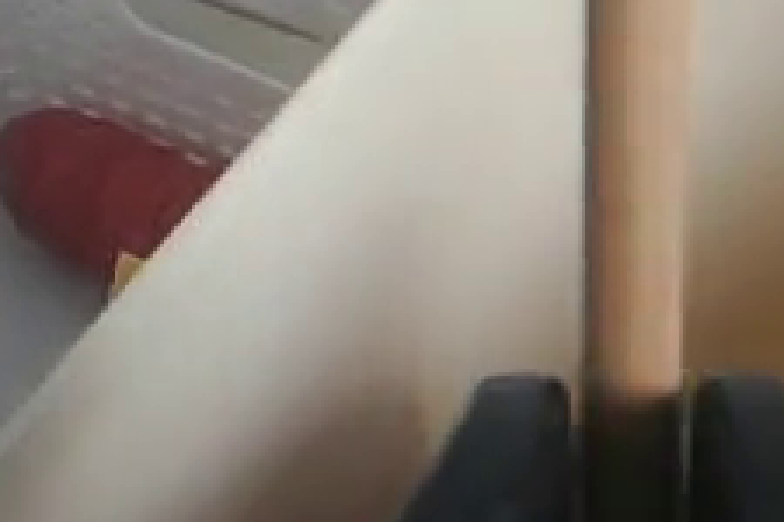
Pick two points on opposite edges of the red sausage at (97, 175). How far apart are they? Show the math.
Actual size ≈ 2.9 cm
Edges: (56, 258), (123, 124)
Size in pixels = √((123 - 56)² + (258 - 124)²) = 150 px
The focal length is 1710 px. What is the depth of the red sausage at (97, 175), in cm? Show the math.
Depth = focal length × actual size / size in pixels = 1710 × 2.9 / 150 = 33.1 cm
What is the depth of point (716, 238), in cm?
29.4
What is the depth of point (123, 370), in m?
0.180
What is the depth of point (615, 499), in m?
0.106
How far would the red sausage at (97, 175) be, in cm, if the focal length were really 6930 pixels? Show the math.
Depth = focal length × actual size / size in pixels = 6930 × 2.9 / 150 = 134.0 cm
